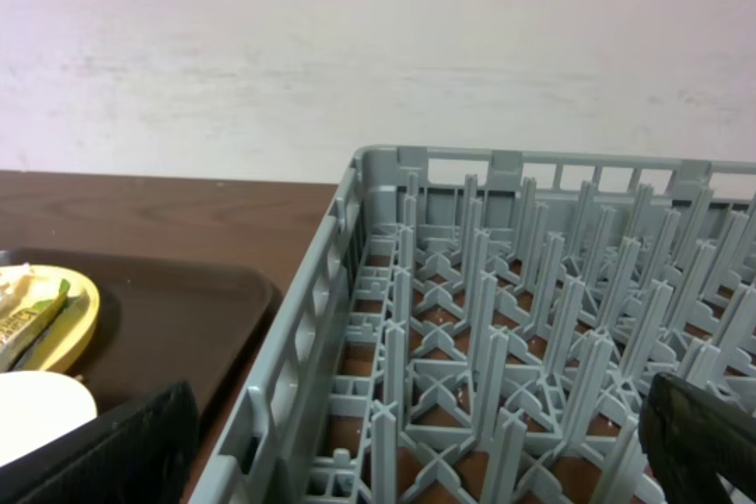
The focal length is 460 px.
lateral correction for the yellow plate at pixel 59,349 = left
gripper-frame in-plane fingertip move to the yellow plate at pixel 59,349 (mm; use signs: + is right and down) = -248, 123
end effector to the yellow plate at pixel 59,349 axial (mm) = 185
